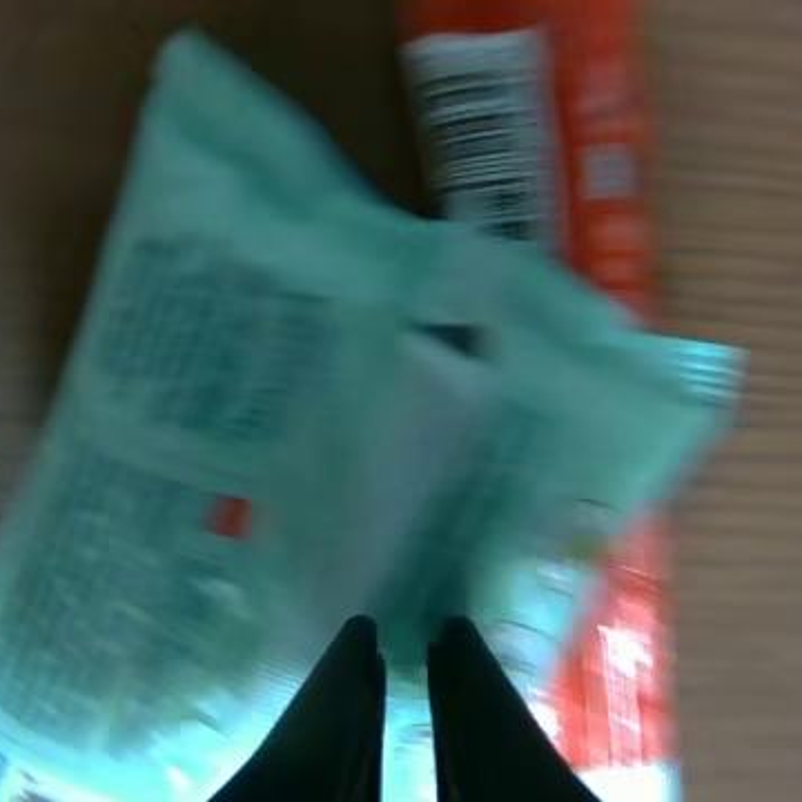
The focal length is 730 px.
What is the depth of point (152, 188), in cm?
8.3
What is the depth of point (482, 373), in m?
0.084
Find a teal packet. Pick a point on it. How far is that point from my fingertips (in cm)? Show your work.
Where the fingertips would meet: at (393, 658), depth ≈ 9.5 cm
Teal packet: at (301, 471), depth ≈ 8.6 cm
Ahead = object depth - fingertip depth = 8.6 - 9.5 = -0.9 cm
Right of the fingertips ≈ -1.1 cm
Down from the fingertips ≈ -2.6 cm
Straight-line distance = √(ahead² + right² + down²) = √((-0.9)² + (-1.1)² + (-2.6)²) = 3.0 cm
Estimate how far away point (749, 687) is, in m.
0.136
